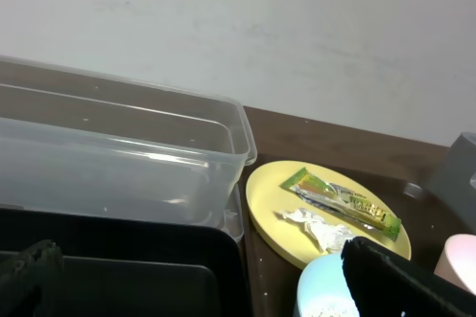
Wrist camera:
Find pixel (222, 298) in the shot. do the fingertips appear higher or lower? higher
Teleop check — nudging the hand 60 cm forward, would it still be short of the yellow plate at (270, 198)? nope
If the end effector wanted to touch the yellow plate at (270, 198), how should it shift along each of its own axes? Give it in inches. 3.3 in to the right / 6.0 in down / 9.5 in forward
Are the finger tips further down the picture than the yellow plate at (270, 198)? yep
